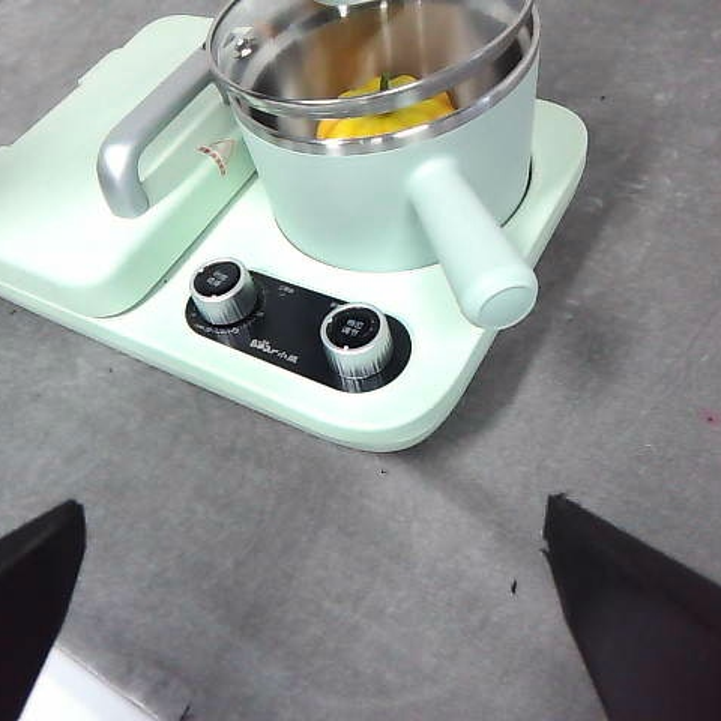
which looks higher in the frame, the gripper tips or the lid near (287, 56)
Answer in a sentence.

The lid near (287, 56) is higher in the frame.

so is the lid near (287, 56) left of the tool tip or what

Yes.

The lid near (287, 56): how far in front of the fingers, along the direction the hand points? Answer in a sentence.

Along the gripper's pointing direction, the lid near (287, 56) lies ahead of the fingertips by 29.8 cm.

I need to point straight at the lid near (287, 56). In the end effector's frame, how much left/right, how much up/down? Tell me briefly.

Move 1.5 cm to the left and 9.2 cm up.

